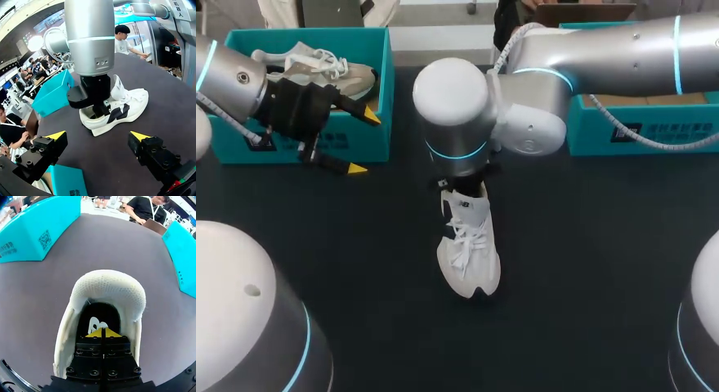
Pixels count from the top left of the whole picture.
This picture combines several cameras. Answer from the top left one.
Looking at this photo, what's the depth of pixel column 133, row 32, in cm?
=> 274.2 cm
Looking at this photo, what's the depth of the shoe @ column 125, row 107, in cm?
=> 28.2 cm
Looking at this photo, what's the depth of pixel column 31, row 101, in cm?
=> 179.2 cm
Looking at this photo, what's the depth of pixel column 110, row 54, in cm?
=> 14.5 cm
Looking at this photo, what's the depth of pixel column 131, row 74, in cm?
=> 53.6 cm
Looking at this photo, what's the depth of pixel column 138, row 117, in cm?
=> 29.8 cm
